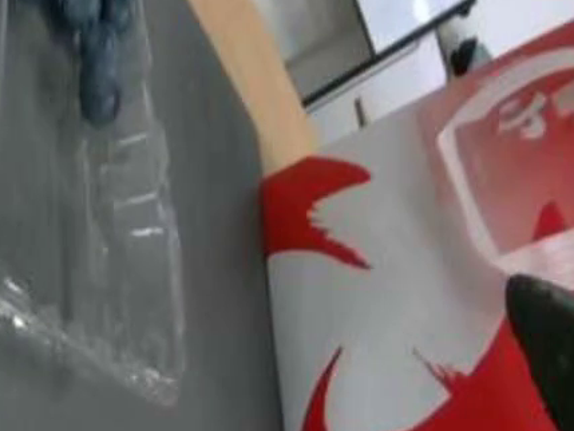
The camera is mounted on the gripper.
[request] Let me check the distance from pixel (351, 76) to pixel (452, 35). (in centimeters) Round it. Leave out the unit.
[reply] 51
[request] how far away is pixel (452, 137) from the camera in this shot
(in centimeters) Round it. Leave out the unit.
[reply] 49
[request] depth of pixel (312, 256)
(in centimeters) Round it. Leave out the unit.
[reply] 50
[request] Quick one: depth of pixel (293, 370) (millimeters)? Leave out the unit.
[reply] 460
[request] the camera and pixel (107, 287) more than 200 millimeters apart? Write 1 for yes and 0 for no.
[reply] 1
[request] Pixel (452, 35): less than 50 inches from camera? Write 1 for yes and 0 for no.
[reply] 0
